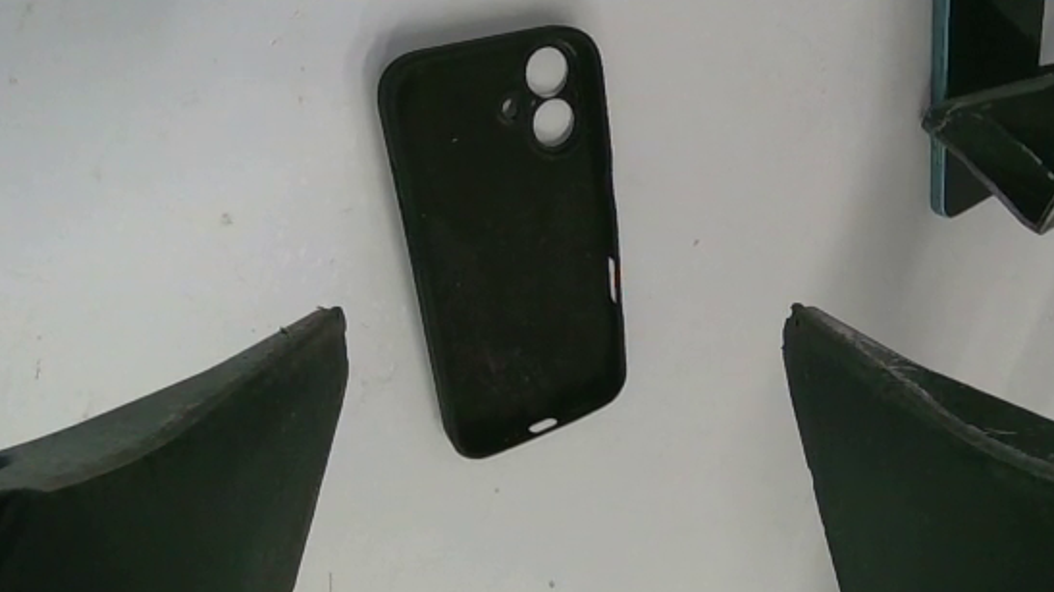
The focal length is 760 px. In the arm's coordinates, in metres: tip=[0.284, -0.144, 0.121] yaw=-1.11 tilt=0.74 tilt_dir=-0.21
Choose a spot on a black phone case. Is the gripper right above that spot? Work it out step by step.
Black phone case: at (509, 218)
Going straight down, the gripper lands at: (392, 193)
Error right in the image ≈ 0.040 m
Error up in the image ≈ -0.014 m
Image right, in the arm's axes = (cos(yaw), sin(yaw)) = (cos(-1.11), sin(-1.11)) = (0.445, -0.896)
Image up, in the arm's axes = (-sin(yaw), cos(yaw)) = (0.896, 0.445)
Move = error right × image right + error up × image up = 0.040 × (0.445, -0.896) + (-0.014) × (0.896, 0.445) = (0.005, -0.042) m
Target = tip + move = (0.284, -0.144) + (0.005, -0.042) = (0.289, -0.186) m
Length of the move = √(0.005² + (-0.042)²) = 0.042 m
Lined up (within 0.02 m)? 0.042 ≥ 0.02, so no
